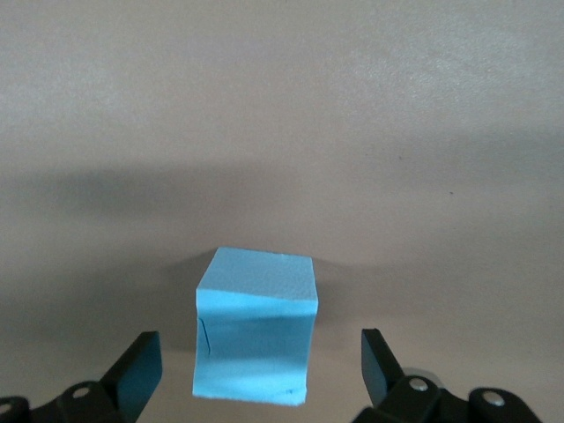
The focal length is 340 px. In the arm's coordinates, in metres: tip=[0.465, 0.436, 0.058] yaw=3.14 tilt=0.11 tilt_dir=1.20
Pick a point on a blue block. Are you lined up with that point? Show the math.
Blue block: pixel (256, 336)
Going straight down, the gripper lands at: (261, 336)
Gap right in the picture ≈ -0.003 m
Gap up in the picture ≈ 0.000 m
Picture right, in the arm's axes = (cos(yaw), sin(yaw)) = (cos(3.14), sin(3.14)) = (-1.000, 0.002)
Picture up, in the arm's axes = (-sin(yaw), cos(yaw)) = (-0.002, -1.000)
Move = gap right × picture right + gap up × picture up = -0.003 × (-1.000, 0.002) + 0.000 × (-0.002, -1.000) = (0.003, 0.000) m
New position = tip + move = (0.465, 0.436) + (0.003, 0.000) = (0.468, 0.436) m
Length of the move = √(0.003² + 0.000²) = 0.003 m
Lined up (within 0.02 m)? 0.003 < 0.02, so yes
